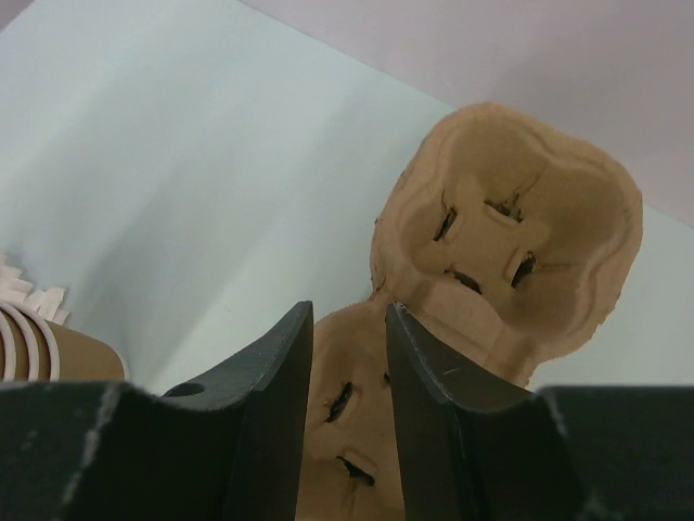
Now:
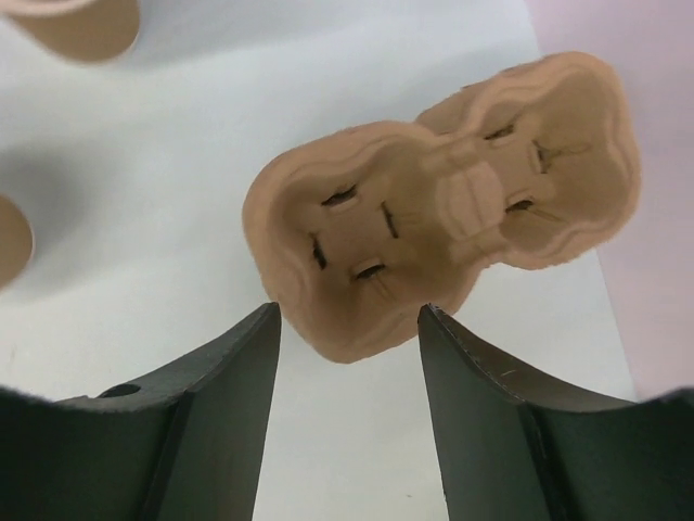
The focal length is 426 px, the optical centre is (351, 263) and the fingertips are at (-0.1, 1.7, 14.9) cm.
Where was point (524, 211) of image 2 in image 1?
[531, 275]
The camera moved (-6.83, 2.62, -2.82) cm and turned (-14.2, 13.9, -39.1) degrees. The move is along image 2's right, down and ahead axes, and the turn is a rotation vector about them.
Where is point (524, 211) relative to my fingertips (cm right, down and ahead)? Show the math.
Same point in image 1: (531, 275)
Lens distortion: small
Corrected for the turn = (531, 275) rotated by (14.2, -13.9, 39.1) degrees = (414, 250)
Shift in x = 414 - 524 = -110 px
Pixels from centre = 414 - 351 = 63 px
Depth = (focal length · move right - pixels from centre · move ahead) / shift = (426 · (-6.83) - 63 · (-2.82)) / (-110) = (-2909.58 - (-177.66)) / (-110) = -2731.92 / (-110) = 24.8 cm
Right of the camera = (x - centre x) · depth / focal length = (524 - 351) · 24.8 / 426 = 10.1 cm
Down from the camera = (y - centre y) · depth / focal length = (211 - 263) · 24.8 / 426 = -3.0 cm
From the fingertips = (right, down, depth) - fingertips = (10.1, -3.0, 24.8) - (-0.1, 1.7, 14.9) = (10.2, -4.7, 9.9) cm
Between the fingers? no
